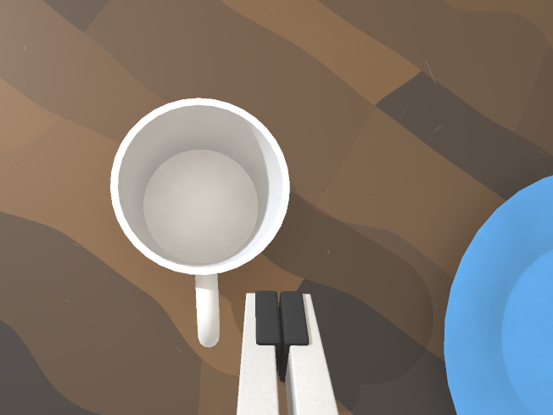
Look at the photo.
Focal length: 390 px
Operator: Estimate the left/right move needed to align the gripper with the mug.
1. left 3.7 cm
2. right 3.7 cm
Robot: 1
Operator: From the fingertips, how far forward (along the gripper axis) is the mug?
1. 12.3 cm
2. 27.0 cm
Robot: 1
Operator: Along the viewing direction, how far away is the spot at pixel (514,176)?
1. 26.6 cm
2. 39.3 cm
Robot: 1
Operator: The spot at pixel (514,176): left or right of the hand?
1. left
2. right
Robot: 2
